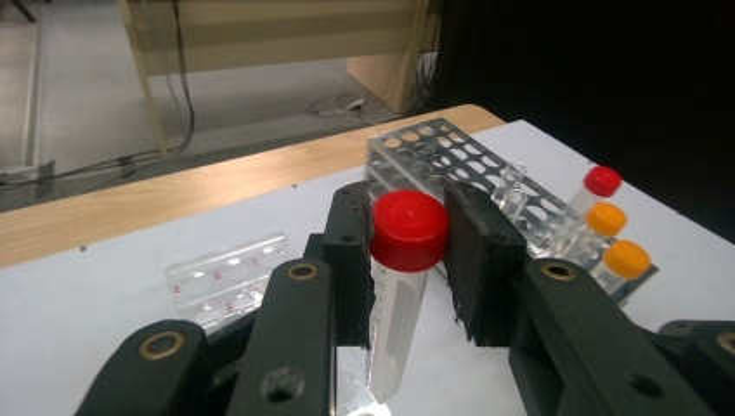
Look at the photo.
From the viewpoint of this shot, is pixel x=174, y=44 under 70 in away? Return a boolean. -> True
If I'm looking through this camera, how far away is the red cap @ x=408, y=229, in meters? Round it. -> Around 0.08 m
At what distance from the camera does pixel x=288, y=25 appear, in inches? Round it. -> Around 57 in
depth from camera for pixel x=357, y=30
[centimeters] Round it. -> Around 162 cm
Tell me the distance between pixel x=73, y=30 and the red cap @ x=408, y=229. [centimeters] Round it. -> Around 331 cm
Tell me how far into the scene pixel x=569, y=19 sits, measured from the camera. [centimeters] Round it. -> Around 105 cm
